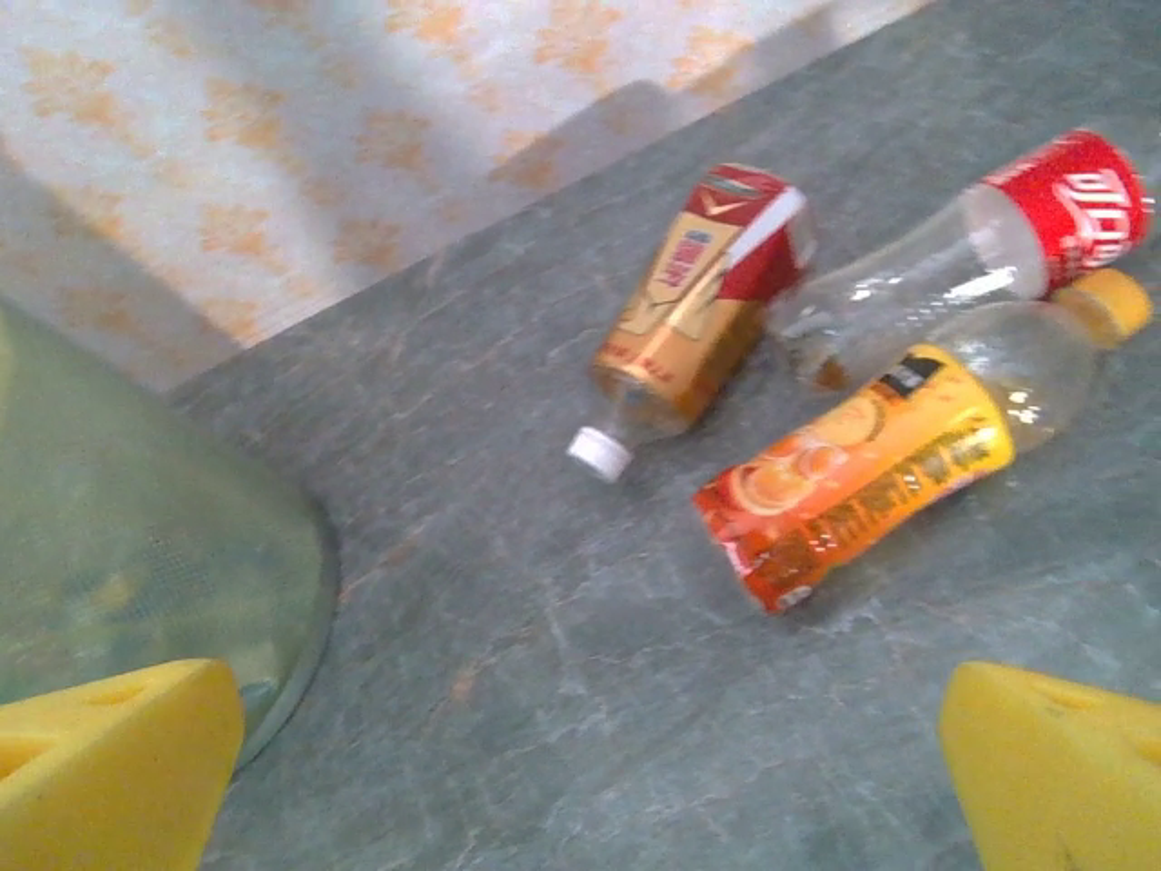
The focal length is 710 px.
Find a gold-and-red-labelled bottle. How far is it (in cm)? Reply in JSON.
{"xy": [699, 300], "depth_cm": 35.9}
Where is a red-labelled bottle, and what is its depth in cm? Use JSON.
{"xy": [980, 244], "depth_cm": 31.6}
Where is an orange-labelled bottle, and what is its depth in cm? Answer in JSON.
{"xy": [853, 481], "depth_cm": 28.6}
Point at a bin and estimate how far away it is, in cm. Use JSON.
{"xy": [147, 525], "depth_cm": 33.2}
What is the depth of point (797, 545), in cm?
28.8
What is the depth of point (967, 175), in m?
0.40
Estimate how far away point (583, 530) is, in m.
0.40
